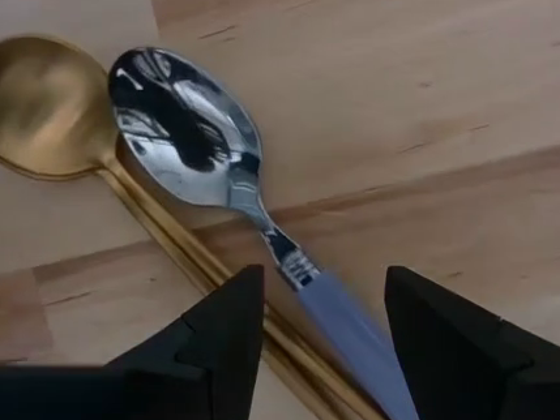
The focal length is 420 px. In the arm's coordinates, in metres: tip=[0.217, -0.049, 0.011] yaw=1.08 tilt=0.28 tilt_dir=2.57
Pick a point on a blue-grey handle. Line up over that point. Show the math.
Blue-grey handle: at (360, 342)
Where the gripper would land: (324, 272)
Gap right in the image ≈ 0.010 m
Gap up in the image ≈ -0.022 m
Image right, in the arm's axes = (cos(yaw), sin(yaw)) = (cos(1.08), sin(1.08)) = (0.471, 0.882)
Image up, in the arm's axes = (-sin(yaw), cos(yaw)) = (-0.882, 0.471)
Move = gap right * image right + gap up * image up = 0.010 * (0.471, 0.882) + (-0.022) * (-0.882, 0.471) = (0.024, -0.002) m
New position = tip + move = (0.217, -0.049) + (0.024, -0.002) = (0.241, -0.051) m
Distance to move = sqrt(0.024^2 + (-0.002)^2) = 0.024 m
Lined up before moving (within 0.02 m)? 0.024 >= 0.02, so no
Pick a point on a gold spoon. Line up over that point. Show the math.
Gold spoon: at (35, 85)
Where the gripper would land: (324, 272)
Gap right in the image ≈ -0.081 m
Gap up in the image ≈ 0.054 m
Image right, in the arm's axes = (cos(yaw), sin(yaw)) = (cos(1.08), sin(1.08)) = (0.471, 0.882)
Image up, in the arm's axes = (-sin(yaw), cos(yaw)) = (-0.882, 0.471)
Move = gap right * image right + gap up * image up = -0.081 * (0.471, 0.882) + 0.054 * (-0.882, 0.471) = (-0.086, -0.046) m
New position = tip + move = (0.217, -0.049) + (-0.086, -0.046) = (0.131, -0.095) m
Distance to move = sqrt((-0.086)^2 + (-0.046)^2) = 0.098 m
Lined up before moving (within 0.02 m)? 0.098 >= 0.02, so no
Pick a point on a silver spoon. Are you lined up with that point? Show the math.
Silver spoon: at (189, 132)
Where the gripper would land: (324, 272)
Gap right in the image ≈ -0.039 m
Gap up in the image ≈ 0.041 m
Image right, in the arm's axes = (cos(yaw), sin(yaw)) = (cos(1.08), sin(1.08)) = (0.471, 0.882)
Image up, in the arm's axes = (-sin(yaw), cos(yaw)) = (-0.882, 0.471)
Move = gap right * image right + gap up * image up = -0.039 * (0.471, 0.882) + 0.041 * (-0.882, 0.471) = (-0.055, -0.015) m
New position = tip + move = (0.217, -0.049) + (-0.055, -0.015) = (0.162, -0.064) m
Distance to move = sqrt((-0.055)^2 + (-0.015)^2) = 0.057 m
Lined up (within 0.02 m)? 0.057 >= 0.02, so no
